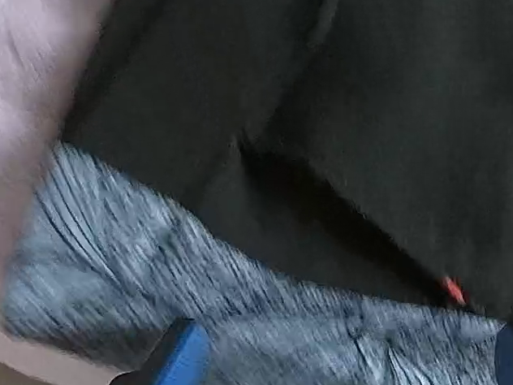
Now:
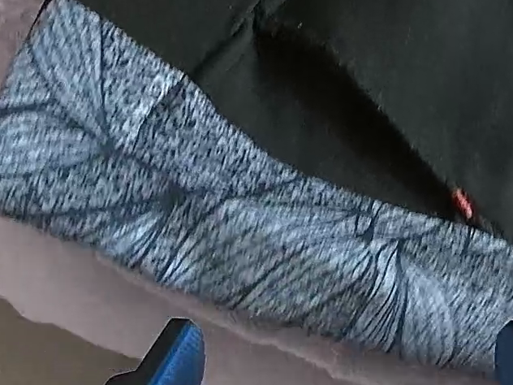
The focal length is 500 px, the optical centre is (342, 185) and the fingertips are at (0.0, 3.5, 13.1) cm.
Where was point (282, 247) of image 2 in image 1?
[277, 356]
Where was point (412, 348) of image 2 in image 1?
out of view
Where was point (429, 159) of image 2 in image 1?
[415, 254]
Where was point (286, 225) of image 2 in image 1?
[281, 335]
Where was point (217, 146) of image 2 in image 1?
[215, 269]
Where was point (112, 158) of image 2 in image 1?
[121, 293]
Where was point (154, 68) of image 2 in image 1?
[151, 205]
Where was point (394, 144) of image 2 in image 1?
[382, 243]
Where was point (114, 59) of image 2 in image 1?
[114, 204]
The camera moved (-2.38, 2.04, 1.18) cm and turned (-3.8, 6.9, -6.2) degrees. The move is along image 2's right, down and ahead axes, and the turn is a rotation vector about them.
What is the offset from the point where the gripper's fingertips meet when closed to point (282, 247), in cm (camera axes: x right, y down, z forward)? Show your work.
Same point in image 1: (277, 356)
Lens distortion: small
Corrected for the turn = (277, 356) rotated by (3.8, -6.9, 6.2) degrees = (200, 312)
Parallax in x = 200 − 282 = -82 px
Pixels from centre = 200 − 342 = -142 px
Depth = (focal length × move right − pixels from centre × move ahead) / parallax = (500 × (-2.38) − (-142) × 1.18) / (-82) = (-1190 − (-167.56)) / (-82) = -1022.44 / (-82) = 12.5 cm
Right of the camera = (x − centre x) × depth / focal length = (282 − 342) × 12.5 / 500 = -1.5 cm
Down from the camera = (y − centre y) × depth / focal length = (247 − 185) × 12.5 / 500 = 1.6 cm
Offset = (right, down, depth) − fingertips = (-1.5, 1.6, 12.5) − (0.0, 3.5, 13.1) = (-1.5, -1.9, -0.6) cm
Would closing now pinch that exact spot? no
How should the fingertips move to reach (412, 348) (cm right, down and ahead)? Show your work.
Same point in image 1: out of view, so can't triangulate
Depth ≈ 13.7 cm
Right of the camera ≈ 2.0 cm
Down from the camera ≈ 4.7 cm
Offset = (right, down, depth) − fingertips = (2.0, 4.7, 13.7) − (0.0, 3.5, 13.1) = (2.0, 1.2, 0.6) cm
Would closing now pinch that exact spot? maybe
